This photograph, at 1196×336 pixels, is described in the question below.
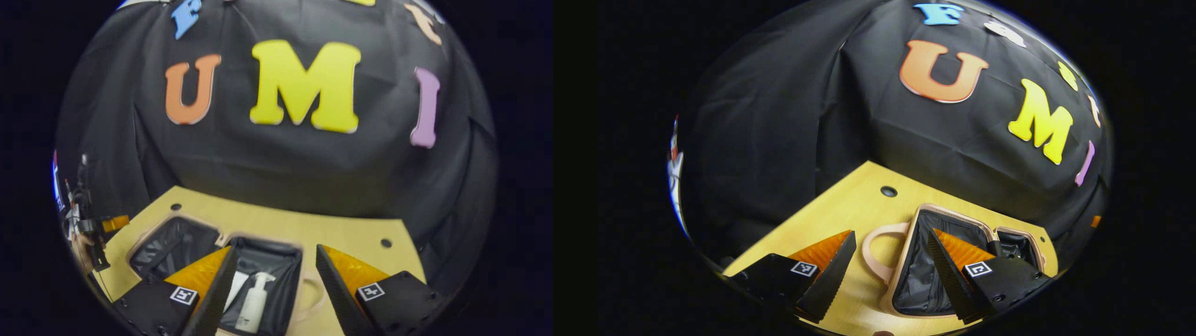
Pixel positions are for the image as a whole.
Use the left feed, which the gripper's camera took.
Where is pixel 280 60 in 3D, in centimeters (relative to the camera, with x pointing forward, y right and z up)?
(53.6, -4.5, 39.9)

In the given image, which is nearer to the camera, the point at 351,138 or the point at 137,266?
the point at 137,266

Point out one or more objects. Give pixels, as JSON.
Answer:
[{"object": "white pump bottle", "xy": [255, 303]}, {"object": "suitcase", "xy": [166, 249]}]

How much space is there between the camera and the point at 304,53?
1.735ft

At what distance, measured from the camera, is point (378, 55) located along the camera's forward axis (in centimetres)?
53.4

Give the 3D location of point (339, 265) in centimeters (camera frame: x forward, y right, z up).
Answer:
(10.8, 2.9, -7.0)

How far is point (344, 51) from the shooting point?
1.735ft

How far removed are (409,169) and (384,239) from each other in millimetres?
325

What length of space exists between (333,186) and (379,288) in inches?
25.19

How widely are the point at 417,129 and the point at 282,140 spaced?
50.9cm

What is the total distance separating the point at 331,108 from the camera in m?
0.60

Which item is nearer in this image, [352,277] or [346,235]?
[352,277]

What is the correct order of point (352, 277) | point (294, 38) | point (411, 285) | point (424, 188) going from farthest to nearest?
point (424, 188), point (294, 38), point (352, 277), point (411, 285)

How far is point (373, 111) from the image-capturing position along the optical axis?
0.61 meters

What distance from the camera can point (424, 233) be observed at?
809mm

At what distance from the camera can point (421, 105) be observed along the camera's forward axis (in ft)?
1.90

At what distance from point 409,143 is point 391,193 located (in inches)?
9.32

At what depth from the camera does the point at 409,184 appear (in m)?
0.70
